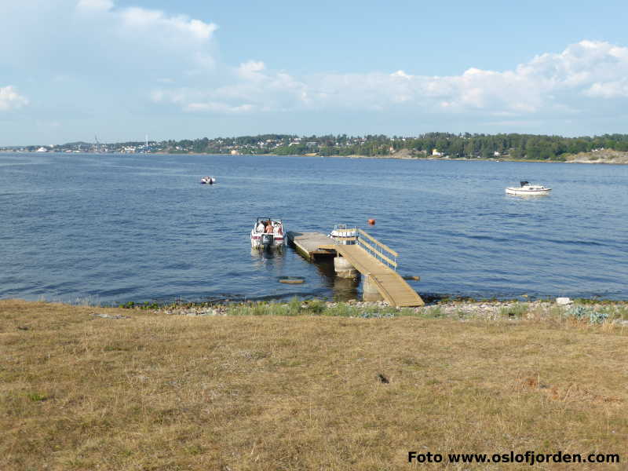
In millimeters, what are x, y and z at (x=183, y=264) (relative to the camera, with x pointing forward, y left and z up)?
(31984, 8965, -1965)

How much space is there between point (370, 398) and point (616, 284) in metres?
26.0

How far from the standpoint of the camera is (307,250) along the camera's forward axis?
34125mm

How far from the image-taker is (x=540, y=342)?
12.7 metres

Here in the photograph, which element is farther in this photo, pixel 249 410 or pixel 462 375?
pixel 462 375

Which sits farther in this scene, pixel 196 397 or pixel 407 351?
pixel 407 351

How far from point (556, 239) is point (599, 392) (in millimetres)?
38499

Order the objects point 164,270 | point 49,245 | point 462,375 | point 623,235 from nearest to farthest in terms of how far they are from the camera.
point 462,375 < point 164,270 < point 49,245 < point 623,235

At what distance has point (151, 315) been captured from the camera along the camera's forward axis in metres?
16.9

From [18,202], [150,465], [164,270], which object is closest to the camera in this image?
[150,465]

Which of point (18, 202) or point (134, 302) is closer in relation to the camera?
point (134, 302)

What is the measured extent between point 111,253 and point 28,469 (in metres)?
30.2

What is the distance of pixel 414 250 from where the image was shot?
124 ft

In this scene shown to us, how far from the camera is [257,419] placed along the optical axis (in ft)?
26.1

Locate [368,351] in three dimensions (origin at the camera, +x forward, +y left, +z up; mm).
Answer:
(11758, -1376, -2919)

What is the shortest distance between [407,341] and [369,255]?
1620 cm

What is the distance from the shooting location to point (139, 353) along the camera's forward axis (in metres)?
11.2

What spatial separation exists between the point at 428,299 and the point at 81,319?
16.4 meters

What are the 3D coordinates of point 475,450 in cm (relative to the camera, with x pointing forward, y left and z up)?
(711, -246, -327)

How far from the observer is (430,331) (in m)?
14.0

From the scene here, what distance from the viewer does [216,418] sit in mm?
8031

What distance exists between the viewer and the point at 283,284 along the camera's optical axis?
2777 cm

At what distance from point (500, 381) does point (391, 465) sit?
4304mm
